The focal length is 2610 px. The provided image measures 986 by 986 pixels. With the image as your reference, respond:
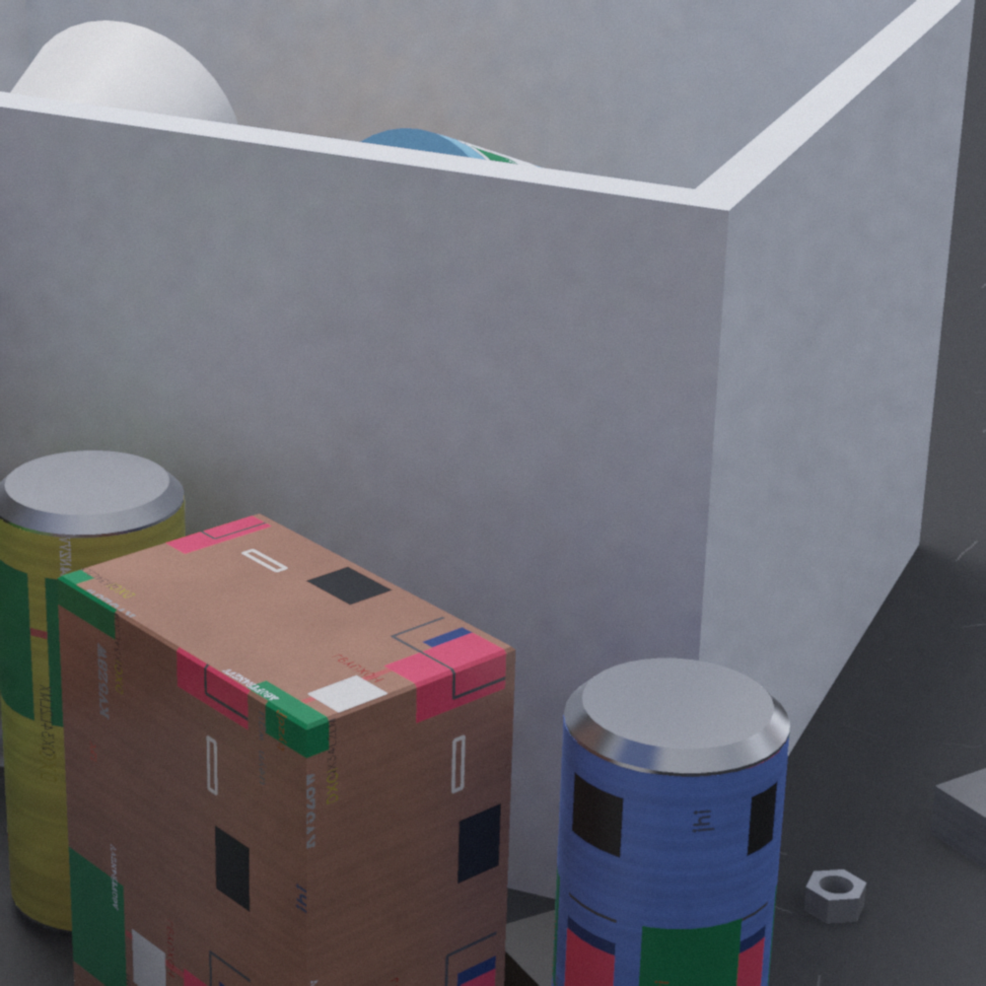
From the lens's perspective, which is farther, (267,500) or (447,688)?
(267,500)

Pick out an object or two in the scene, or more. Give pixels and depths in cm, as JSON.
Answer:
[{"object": "nut", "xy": [835, 896], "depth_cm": 77.0}]

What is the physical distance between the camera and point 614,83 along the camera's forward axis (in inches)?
38.86

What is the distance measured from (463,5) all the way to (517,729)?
348 mm

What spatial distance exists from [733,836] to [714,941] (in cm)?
2.8

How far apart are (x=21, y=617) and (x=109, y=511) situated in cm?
4.1

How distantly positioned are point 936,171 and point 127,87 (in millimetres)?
285

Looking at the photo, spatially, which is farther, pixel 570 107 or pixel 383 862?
pixel 570 107

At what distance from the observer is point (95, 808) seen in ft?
2.104

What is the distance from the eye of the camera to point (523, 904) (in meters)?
0.777

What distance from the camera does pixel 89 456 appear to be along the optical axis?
73.8 centimetres

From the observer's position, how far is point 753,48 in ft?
3.155

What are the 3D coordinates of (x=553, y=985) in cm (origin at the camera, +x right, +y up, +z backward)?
(1.5, -12.1, -63.9)

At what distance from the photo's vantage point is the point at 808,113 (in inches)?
30.32

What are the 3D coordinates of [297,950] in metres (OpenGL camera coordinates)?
(-0.044, -0.103, -0.587)

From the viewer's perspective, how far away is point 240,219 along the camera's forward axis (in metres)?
0.736

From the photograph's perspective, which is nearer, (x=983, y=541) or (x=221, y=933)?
(x=221, y=933)

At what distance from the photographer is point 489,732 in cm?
60.2
